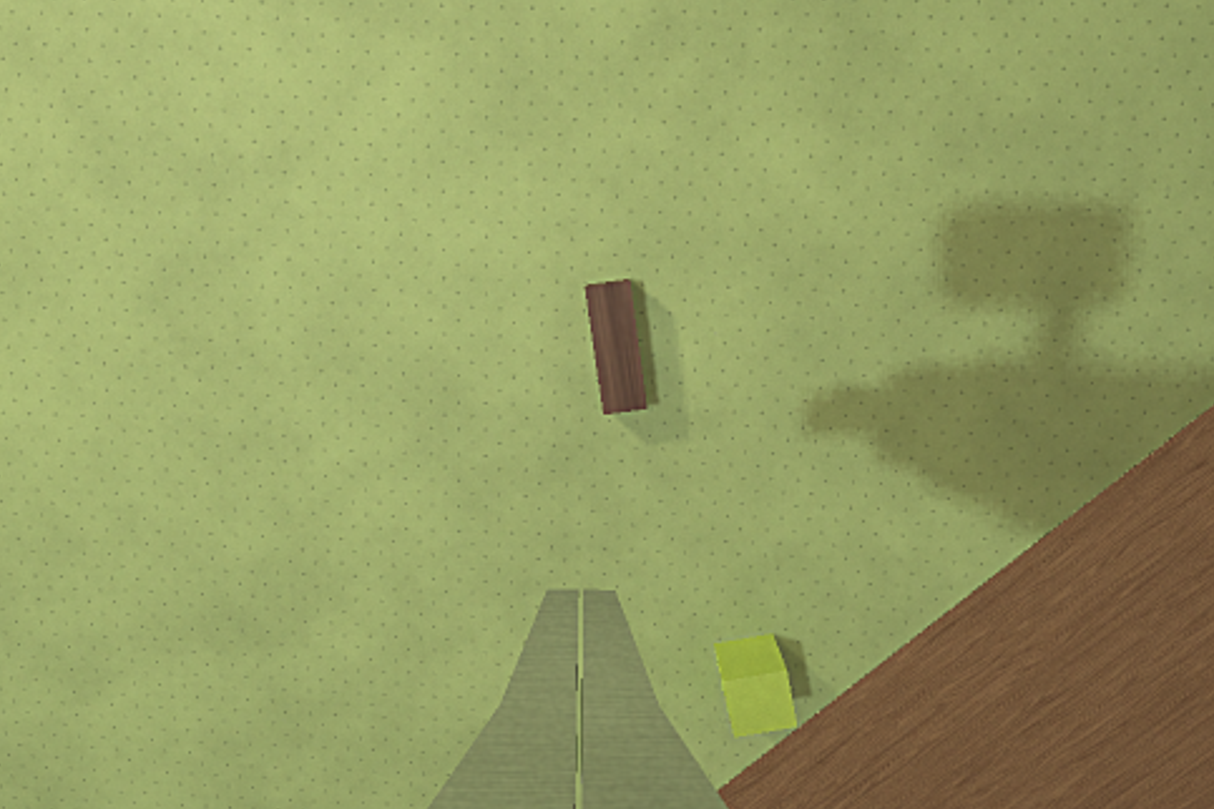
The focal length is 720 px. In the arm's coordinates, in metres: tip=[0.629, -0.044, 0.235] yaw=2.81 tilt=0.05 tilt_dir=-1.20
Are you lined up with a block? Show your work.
Block: at (617, 345)
Where the gripper would land: (600, 354)
Gap right in the picture ≈ 0.007 m
Gap up in the picture ≈ 0.004 m
Picture right, in the arm's axes = (cos(yaw), sin(yaw)) = (cos(2.81), sin(2.81)) = (-0.946, 0.326)
Picture up, in the arm's axes = (-sin(yaw), cos(yaw)) = (-0.326, -0.946)
Move = gap right × picture right + gap up × picture up = 0.007 × (-0.946, 0.326) + 0.004 × (-0.326, -0.946) = (-0.008, -0.002) m
New position = tip + move = (0.629, -0.044) + (-0.008, -0.002) = (0.621, -0.046) m
Length of the move = √((-0.008)² + (-0.002)²) = 0.008 m
Lined up (within 0.02 m)? 0.008 < 0.02, so yes
